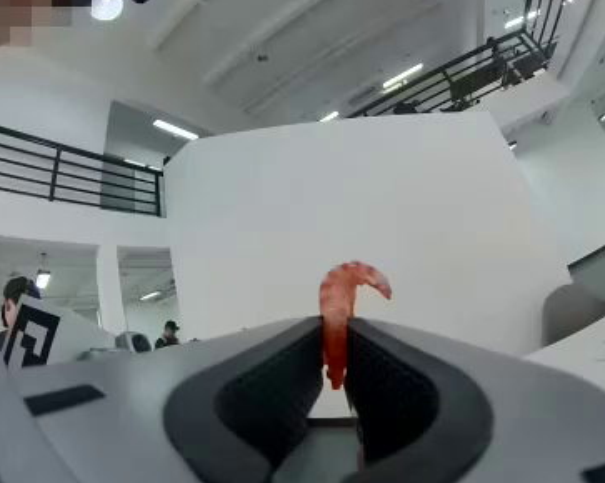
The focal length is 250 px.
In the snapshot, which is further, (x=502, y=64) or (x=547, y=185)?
(x=547, y=185)

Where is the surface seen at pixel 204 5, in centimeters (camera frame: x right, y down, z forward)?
(-208.5, -436.1, 348.9)

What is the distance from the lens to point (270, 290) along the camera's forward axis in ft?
8.11

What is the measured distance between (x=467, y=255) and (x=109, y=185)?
633.0cm

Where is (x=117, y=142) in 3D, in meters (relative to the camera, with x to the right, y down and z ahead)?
(-5.006, -2.416, 5.733)

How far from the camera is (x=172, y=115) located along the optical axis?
4529 mm

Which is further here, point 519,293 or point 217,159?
point 217,159

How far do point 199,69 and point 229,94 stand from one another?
3.320ft

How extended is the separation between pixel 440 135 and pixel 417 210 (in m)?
0.62

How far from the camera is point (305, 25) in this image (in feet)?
13.87

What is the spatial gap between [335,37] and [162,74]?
3923 millimetres

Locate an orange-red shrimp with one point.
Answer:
(345, 308)

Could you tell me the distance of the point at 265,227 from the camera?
8.219 feet

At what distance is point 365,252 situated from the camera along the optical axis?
1937 mm

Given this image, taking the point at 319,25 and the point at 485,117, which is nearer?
the point at 485,117

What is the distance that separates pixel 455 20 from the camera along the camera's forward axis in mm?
3946

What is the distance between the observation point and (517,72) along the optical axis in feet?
7.98

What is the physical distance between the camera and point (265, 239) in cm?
250.8
